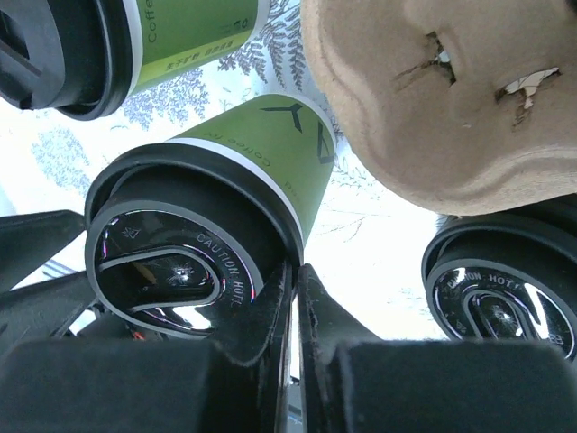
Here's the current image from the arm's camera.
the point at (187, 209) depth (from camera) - 4.7 inches
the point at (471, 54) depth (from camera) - 5.8 inches
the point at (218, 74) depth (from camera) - 10.3 inches
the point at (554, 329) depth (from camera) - 6.0 inches
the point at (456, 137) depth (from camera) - 6.0 inches
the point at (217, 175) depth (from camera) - 4.7 inches
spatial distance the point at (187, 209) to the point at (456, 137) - 4.2 inches
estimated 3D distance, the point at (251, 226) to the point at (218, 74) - 6.7 inches
